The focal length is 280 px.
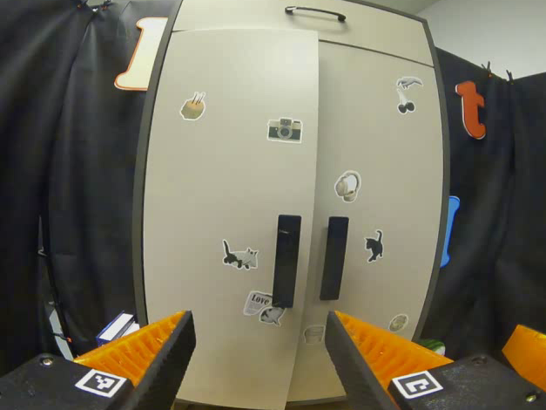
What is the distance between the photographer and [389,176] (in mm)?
391

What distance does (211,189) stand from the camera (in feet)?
1.24

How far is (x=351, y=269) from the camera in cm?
39.2

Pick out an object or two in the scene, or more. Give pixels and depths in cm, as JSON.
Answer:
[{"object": "matt grey laminate cabinet", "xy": [229, 181], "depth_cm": 37.8}]

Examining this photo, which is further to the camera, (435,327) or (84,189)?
(435,327)

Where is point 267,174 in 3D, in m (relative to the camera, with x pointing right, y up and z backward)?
(-0.007, 0.048, -0.381)

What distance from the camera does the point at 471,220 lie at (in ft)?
2.65

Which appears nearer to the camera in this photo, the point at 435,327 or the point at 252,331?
the point at 252,331

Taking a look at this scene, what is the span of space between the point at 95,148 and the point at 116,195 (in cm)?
17.3

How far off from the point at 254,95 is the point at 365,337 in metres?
0.37

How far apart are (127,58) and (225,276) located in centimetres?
76.7

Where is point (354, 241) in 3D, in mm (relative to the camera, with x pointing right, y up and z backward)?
(119, -60, -391)

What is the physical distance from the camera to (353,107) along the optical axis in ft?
1.25

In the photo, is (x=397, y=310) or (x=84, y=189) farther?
(x=84, y=189)

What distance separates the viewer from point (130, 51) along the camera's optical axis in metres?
0.65

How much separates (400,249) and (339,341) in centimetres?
32.3

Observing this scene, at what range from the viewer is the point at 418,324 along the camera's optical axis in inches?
16.44

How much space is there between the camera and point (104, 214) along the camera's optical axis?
28.20 inches
